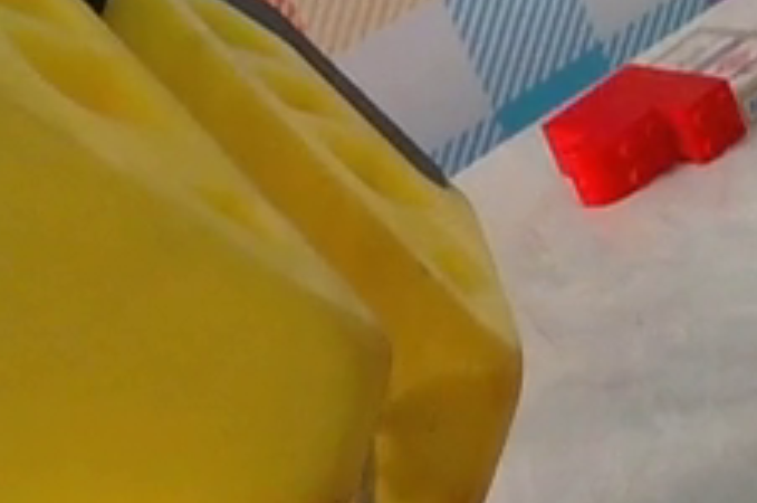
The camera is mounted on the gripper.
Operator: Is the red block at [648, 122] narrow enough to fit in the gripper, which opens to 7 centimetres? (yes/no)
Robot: No.
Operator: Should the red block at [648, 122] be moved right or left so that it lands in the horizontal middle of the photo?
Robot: left
